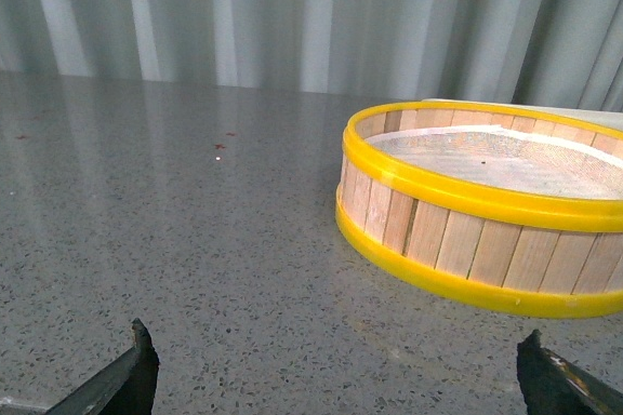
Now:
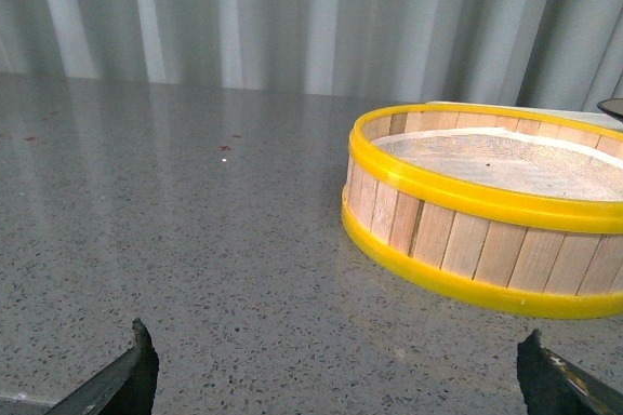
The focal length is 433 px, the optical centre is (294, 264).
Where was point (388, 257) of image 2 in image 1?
[382, 256]
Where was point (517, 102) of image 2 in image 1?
[513, 99]
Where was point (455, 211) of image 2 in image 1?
[449, 209]
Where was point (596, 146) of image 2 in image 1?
[592, 143]
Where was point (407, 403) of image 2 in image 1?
[400, 405]
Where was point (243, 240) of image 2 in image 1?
[236, 239]
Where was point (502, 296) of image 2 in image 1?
[496, 296]
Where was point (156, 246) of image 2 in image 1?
[147, 246]
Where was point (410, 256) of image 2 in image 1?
[404, 255]
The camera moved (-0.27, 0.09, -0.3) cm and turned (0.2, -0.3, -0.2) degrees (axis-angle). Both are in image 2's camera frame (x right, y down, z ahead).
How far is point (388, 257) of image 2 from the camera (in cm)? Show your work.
In image 1: (382, 256)
Lens distortion: small
Corrected for the turn = (382, 256) rotated by (-0.2, 0.3, 0.2) degrees = (384, 258)
Shift in x = 384 - 388 = -4 px, too small to triangulate
Depth ≈ 26.1 cm
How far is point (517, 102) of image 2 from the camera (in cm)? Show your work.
In image 1: (513, 99)
Lens distortion: small
Corrected for the turn = (513, 99) rotated by (-0.2, 0.3, 0.2) degrees = (516, 101)
Shift in x = 516 - 517 = -1 px, too small to triangulate
Depth ≈ 74.3 cm
